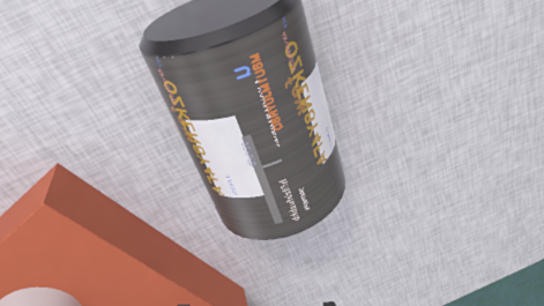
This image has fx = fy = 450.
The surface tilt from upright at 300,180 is 75°.
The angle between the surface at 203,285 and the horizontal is 90°.
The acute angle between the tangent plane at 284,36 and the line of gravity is 55°.
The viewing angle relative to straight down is 32°.
